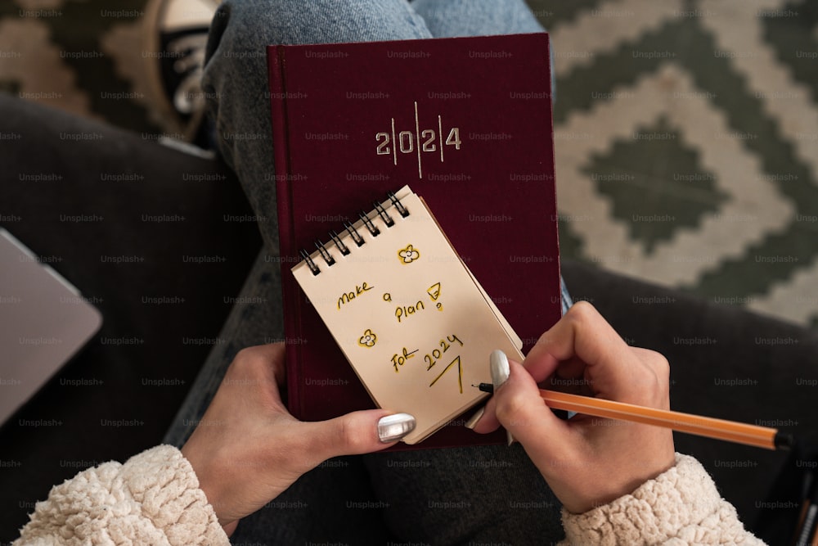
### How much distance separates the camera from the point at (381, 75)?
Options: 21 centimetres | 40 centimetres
40 centimetres

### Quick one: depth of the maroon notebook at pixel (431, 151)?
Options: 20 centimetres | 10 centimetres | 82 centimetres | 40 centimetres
40 centimetres

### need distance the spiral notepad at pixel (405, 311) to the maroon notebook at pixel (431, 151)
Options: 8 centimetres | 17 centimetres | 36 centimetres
8 centimetres

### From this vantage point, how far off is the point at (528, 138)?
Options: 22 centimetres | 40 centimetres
40 centimetres

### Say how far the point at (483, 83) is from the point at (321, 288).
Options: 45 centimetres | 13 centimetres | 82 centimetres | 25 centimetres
13 centimetres

